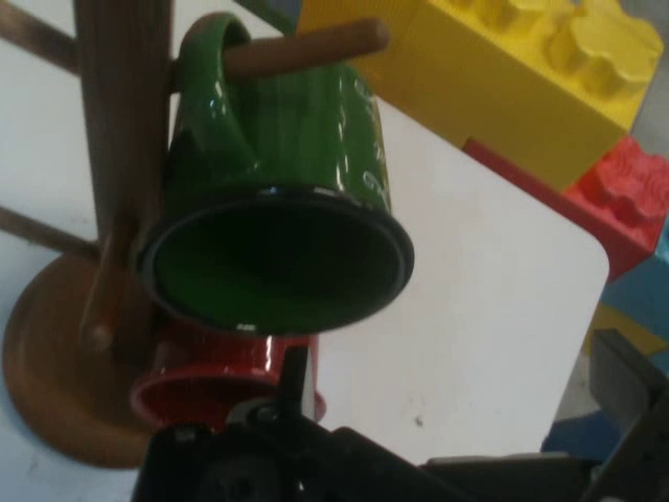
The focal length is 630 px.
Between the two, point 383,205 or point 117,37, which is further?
point 383,205

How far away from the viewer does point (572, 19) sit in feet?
2.59

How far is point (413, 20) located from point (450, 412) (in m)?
0.55

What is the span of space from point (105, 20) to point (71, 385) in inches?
10.57

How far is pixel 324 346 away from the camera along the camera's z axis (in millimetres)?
441

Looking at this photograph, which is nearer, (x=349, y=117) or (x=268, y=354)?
(x=349, y=117)

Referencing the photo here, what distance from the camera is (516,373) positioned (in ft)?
1.54

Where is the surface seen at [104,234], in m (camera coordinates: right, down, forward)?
(-0.090, -0.006, 0.249)

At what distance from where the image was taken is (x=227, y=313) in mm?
237

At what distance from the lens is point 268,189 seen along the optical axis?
0.19m

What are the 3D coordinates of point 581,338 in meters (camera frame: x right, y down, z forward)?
(0.193, 0.069, 0.499)

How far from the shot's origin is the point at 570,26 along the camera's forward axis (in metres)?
0.78

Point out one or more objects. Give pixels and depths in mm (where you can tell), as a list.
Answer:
- post (125, 136): 199 mm
- red mug (208, 382)
- green mug (278, 208)

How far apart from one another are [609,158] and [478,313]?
560mm

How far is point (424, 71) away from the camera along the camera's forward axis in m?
0.86

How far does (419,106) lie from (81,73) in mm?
767

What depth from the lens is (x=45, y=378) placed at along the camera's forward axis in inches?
14.59

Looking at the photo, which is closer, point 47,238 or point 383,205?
point 383,205
